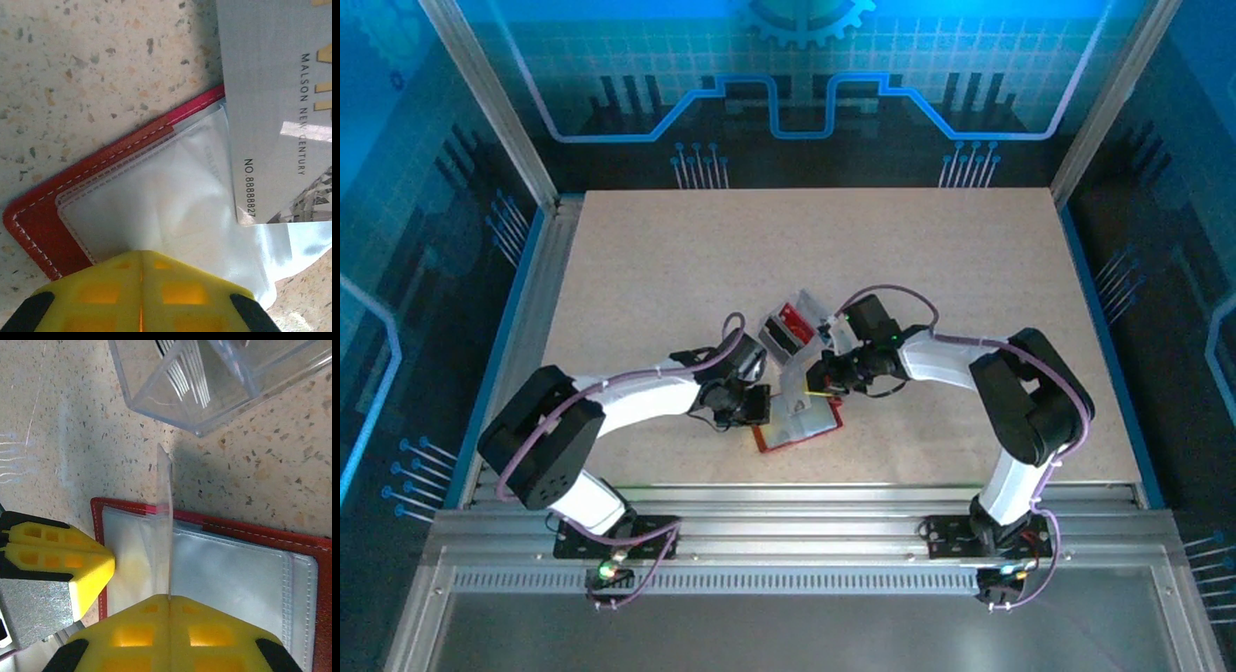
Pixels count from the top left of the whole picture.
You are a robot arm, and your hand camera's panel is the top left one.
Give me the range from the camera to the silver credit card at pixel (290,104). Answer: approximately 8.3 centimeters
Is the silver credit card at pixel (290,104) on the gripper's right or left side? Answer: right
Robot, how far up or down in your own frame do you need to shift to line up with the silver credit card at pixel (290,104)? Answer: 5.2 centimeters up
